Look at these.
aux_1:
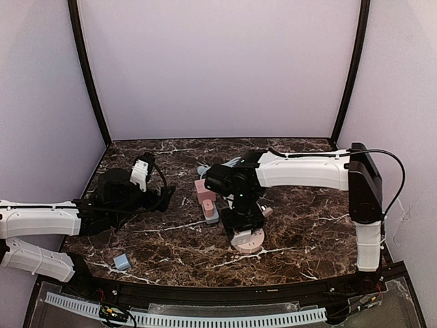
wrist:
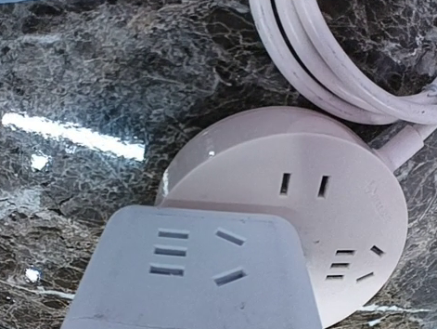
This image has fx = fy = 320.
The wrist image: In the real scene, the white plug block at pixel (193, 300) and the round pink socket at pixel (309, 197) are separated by 2 inches, point to point.
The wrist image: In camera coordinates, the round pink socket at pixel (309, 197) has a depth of 4 inches.
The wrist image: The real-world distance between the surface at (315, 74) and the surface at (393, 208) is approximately 2 inches.
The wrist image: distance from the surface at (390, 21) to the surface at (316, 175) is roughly 3 inches
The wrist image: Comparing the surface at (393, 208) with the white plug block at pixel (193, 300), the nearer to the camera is the white plug block at pixel (193, 300).
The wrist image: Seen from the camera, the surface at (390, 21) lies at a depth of 4 inches.
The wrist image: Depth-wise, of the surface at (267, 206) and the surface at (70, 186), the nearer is the surface at (267, 206).
